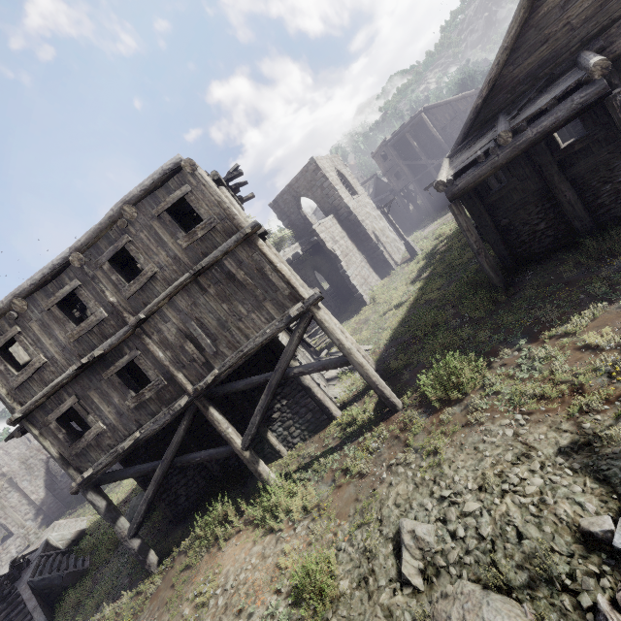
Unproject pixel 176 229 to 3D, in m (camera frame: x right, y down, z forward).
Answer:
(-4.05, -2.44, 9.35)

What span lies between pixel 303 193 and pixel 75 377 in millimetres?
21909

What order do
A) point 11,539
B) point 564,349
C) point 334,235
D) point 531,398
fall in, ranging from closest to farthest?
point 531,398
point 564,349
point 334,235
point 11,539

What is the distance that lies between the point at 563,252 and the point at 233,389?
12685mm

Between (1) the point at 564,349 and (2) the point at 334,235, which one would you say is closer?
(1) the point at 564,349

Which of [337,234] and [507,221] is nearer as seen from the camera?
[507,221]

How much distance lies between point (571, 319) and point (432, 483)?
5.68 metres

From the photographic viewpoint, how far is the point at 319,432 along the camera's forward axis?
12203 millimetres

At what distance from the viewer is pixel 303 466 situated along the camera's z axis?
412 inches

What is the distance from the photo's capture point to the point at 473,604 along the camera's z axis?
179 inches

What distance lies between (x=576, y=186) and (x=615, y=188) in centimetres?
101

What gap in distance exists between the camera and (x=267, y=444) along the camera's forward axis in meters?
12.2

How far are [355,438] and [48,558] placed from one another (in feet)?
60.4

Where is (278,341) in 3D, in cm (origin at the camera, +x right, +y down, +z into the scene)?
(-122, 118, 1201)

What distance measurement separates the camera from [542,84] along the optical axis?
9.56 metres

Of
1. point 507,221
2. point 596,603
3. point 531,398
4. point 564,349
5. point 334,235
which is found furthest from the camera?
point 334,235

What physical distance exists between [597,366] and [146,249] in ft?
38.4

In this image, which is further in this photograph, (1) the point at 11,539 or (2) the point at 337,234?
(1) the point at 11,539

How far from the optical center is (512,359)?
27.5 feet

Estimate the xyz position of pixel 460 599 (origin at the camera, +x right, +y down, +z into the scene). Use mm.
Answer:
(2301, 4431, 4766)

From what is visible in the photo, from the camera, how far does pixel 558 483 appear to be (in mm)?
5164

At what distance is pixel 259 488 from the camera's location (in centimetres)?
1092

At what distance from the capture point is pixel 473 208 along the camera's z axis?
12.5 meters
